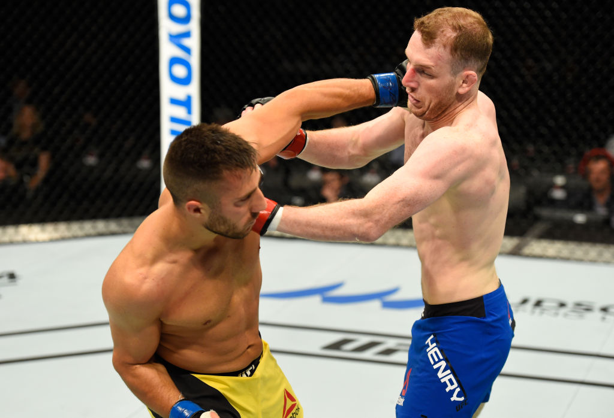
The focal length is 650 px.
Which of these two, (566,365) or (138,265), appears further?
(566,365)

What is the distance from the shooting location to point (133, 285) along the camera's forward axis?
135 centimetres

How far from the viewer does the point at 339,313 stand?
10.8 feet

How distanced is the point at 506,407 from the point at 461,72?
1434 millimetres

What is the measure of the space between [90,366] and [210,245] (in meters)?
1.58

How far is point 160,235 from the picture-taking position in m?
1.42

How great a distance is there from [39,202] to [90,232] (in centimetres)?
105

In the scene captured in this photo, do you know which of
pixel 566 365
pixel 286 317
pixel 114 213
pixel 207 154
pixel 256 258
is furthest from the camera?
pixel 114 213

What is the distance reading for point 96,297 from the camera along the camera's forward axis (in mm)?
3543

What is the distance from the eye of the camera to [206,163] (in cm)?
127

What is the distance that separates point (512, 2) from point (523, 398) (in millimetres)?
4098

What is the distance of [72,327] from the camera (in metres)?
3.16

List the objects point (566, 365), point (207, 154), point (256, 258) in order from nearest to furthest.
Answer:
point (207, 154), point (256, 258), point (566, 365)

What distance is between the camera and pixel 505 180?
1.67m

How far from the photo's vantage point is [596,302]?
11.3 feet

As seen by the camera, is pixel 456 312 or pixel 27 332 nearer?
pixel 456 312

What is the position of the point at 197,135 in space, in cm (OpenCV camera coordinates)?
(-22, -15, 128)

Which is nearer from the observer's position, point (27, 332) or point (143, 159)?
point (27, 332)

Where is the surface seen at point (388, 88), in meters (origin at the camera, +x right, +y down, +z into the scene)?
(0.22, -0.32, 1.72)

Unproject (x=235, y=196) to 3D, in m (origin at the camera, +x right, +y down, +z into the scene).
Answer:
(-0.14, -0.03, 1.31)

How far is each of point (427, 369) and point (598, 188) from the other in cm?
363

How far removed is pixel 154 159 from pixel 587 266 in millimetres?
4121

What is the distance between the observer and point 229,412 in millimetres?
1521
